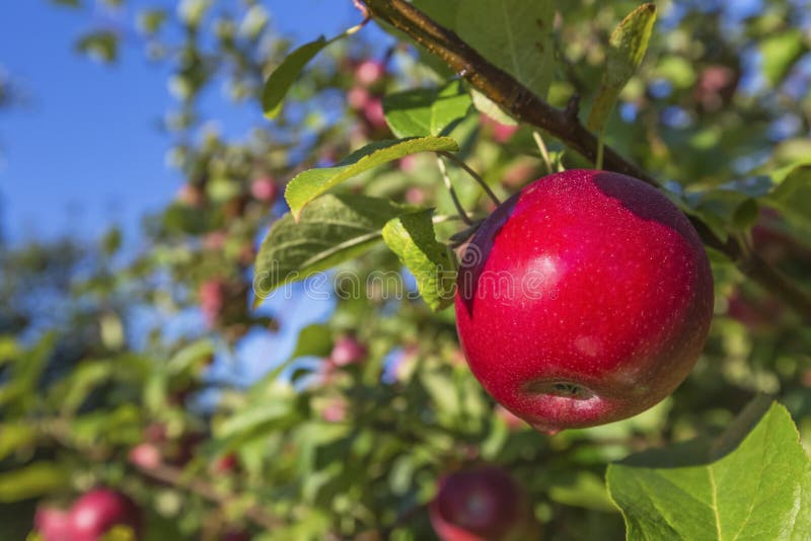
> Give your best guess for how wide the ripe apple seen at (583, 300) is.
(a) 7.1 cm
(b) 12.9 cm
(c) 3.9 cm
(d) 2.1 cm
(a)
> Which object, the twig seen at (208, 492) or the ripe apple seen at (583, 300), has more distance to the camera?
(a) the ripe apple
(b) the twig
(b)
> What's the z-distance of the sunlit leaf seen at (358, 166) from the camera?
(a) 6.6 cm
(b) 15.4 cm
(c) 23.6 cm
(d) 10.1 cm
(c)
